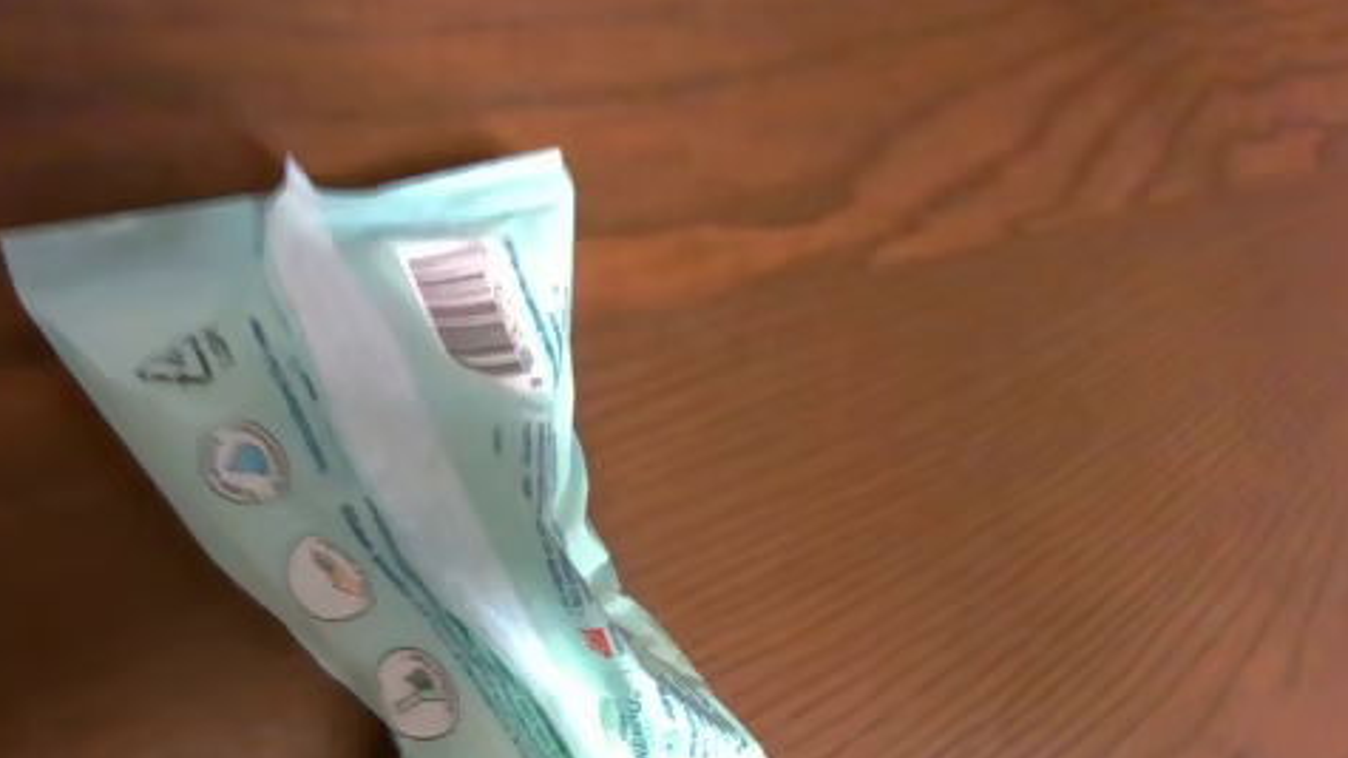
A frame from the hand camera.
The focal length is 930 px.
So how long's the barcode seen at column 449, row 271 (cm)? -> 2.1 centimetres
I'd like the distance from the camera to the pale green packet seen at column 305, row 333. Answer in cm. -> 12.4 centimetres
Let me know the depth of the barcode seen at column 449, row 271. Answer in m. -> 0.140 metres
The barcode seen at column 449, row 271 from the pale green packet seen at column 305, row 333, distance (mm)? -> 27 millimetres
